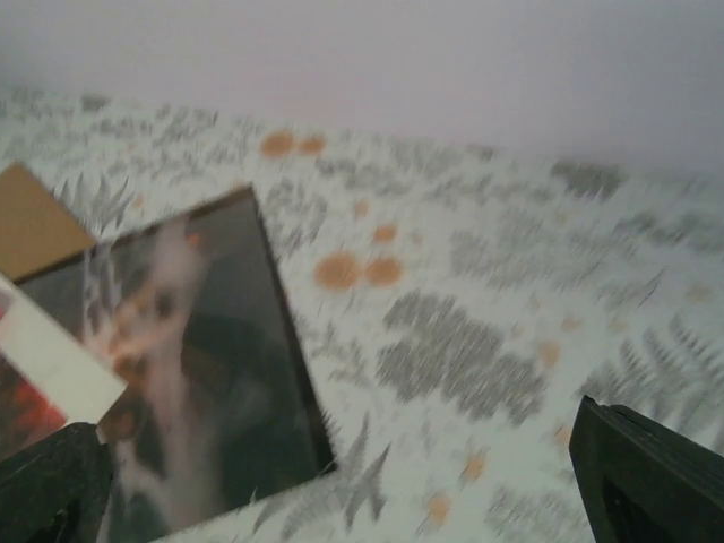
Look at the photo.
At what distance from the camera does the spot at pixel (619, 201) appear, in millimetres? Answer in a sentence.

The spot at pixel (619, 201) is at a depth of 404 mm.

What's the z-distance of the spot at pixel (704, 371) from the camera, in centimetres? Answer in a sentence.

The distance between the lens and the spot at pixel (704, 371) is 32.8 cm.

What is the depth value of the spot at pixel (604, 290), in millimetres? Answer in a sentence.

In this image, the depth of the spot at pixel (604, 290) is roughly 368 mm.

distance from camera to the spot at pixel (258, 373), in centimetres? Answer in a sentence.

Relative to the camera, the spot at pixel (258, 373) sits at a depth of 38.3 cm.

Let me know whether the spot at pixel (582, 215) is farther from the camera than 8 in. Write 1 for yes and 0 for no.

1

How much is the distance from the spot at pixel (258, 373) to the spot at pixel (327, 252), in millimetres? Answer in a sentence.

The vector from the spot at pixel (258, 373) to the spot at pixel (327, 252) has a length of 121 mm.

